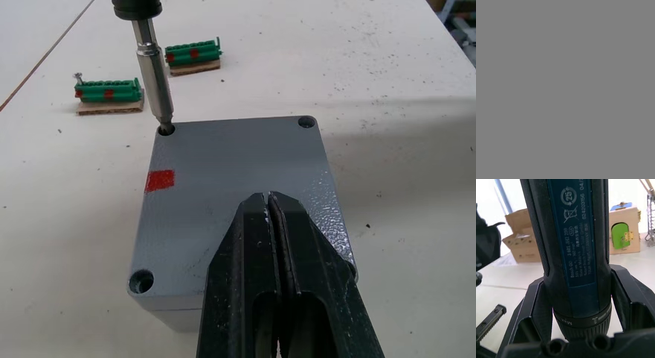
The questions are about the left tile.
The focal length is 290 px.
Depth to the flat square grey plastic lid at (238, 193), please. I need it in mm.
~107 mm

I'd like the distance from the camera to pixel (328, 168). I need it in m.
~0.112 m

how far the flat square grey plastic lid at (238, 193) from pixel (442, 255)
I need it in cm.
~11.6 cm

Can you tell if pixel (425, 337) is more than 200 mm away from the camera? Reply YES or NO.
NO

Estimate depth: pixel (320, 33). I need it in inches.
~11.4 in

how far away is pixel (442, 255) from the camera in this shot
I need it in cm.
~14.7 cm

